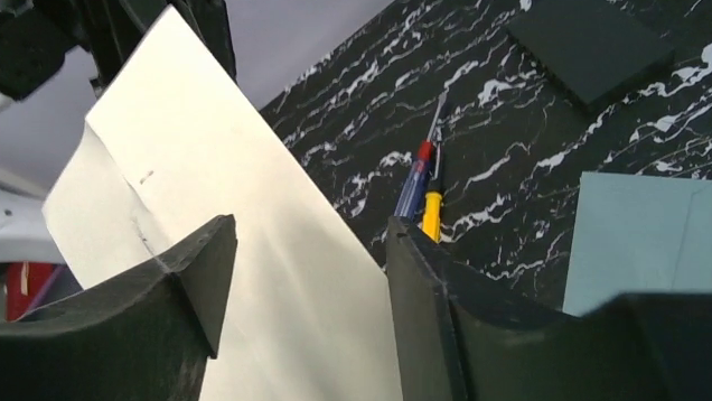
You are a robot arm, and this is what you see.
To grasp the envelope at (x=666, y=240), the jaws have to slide right.
